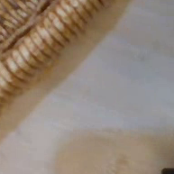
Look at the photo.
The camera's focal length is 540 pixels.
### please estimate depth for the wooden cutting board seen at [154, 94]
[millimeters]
256 mm.

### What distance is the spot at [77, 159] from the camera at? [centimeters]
26 cm.

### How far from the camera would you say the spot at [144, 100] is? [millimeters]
256 mm.

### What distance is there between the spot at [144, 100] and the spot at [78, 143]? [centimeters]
4 cm.

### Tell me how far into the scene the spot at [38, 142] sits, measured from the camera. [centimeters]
27 cm.

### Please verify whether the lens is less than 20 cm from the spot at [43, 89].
No.

